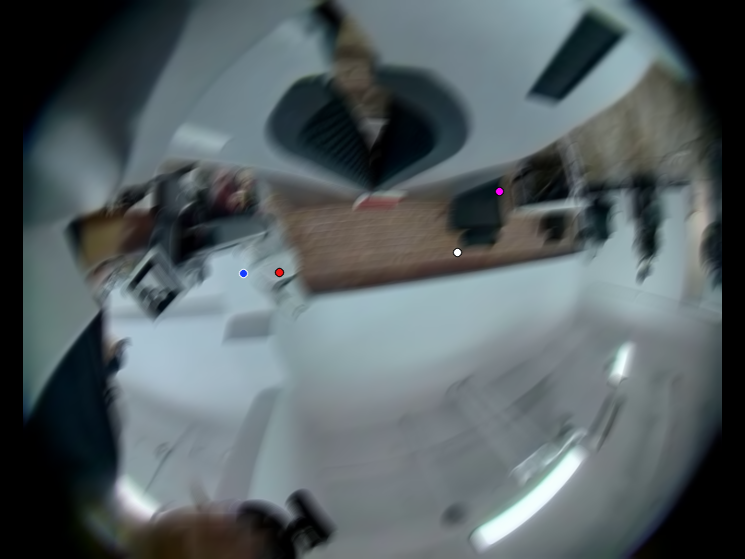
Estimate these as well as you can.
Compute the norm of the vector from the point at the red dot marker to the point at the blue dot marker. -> approx. 3.9 ft
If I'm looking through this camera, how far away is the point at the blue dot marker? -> approx. 3.5 ft
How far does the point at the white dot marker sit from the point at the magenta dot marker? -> approx. 2.4 ft
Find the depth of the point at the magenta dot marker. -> approx. 3.8 ft
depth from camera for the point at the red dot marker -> approx. 0.7 ft
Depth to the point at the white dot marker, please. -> approx. 5.4 ft
